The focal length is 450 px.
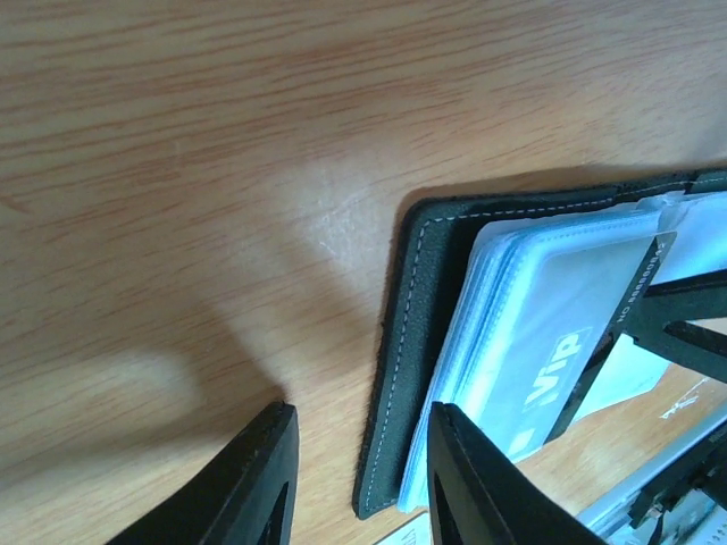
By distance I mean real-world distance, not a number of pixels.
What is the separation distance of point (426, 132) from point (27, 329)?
0.068 metres

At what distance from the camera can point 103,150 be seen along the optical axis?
0.178ft

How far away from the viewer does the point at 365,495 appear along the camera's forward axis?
0.129 meters

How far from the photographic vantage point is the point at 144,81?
5.3cm

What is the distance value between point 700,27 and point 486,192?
0.207 feet

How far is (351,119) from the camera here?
0.225ft

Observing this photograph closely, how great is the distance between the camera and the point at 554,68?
8.4cm

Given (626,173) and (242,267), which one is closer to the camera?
(242,267)

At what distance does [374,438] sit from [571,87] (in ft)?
0.305

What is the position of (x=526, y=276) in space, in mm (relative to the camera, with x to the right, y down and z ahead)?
(34, 1, 90)

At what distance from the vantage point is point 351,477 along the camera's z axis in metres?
0.125

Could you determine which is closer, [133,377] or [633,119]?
[133,377]

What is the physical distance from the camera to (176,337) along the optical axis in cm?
7.3

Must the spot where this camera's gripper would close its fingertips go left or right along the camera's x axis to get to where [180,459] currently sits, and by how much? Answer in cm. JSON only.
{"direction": "left", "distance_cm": 3.7}

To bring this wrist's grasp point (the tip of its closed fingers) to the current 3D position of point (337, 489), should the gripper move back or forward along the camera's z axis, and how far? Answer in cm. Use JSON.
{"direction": "forward", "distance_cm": 3.0}

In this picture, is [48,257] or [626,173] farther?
[626,173]

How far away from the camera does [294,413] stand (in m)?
0.090

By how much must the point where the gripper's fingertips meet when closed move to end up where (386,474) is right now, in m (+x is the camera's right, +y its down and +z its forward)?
(0.007, 0.025, 0.032)

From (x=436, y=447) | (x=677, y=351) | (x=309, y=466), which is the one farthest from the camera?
(x=677, y=351)

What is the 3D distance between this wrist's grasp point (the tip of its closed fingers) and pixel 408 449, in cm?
3.5

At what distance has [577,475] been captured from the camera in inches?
9.83

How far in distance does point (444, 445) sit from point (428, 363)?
1.13 inches

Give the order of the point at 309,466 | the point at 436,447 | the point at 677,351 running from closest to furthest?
the point at 436,447, the point at 309,466, the point at 677,351

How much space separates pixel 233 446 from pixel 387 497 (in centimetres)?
8.2

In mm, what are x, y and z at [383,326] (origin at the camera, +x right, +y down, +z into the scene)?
(5, 13, 98)

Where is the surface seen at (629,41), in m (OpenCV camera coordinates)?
(0.055, -0.047, 0.090)
